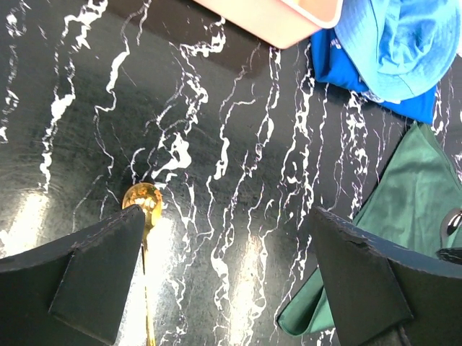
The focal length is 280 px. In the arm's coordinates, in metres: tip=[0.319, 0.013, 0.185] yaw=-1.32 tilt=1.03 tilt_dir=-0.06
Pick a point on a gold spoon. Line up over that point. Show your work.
Gold spoon: pixel (143, 194)
Spot straight below the gripper: (161, 206)
Offset right in the picture ≈ -0.019 m
Offset up in the picture ≈ 0.011 m
Picture right, in the arm's axes = (cos(yaw), sin(yaw)) = (cos(-1.32), sin(-1.32)) = (0.248, -0.969)
Picture up, in the arm's axes = (-sin(yaw), cos(yaw)) = (0.969, 0.248)
Move = offset right × picture right + offset up × picture up = -0.019 × (0.248, -0.969) + 0.011 × (0.969, 0.248) = (0.006, 0.021) m
New position = tip + move = (0.319, 0.013) + (0.006, 0.021) = (0.325, 0.034) m
Length of the move = √(0.006² + 0.021²) = 0.022 m
Already lined up (within 0.02 m)? 0.022 ≥ 0.02, so no
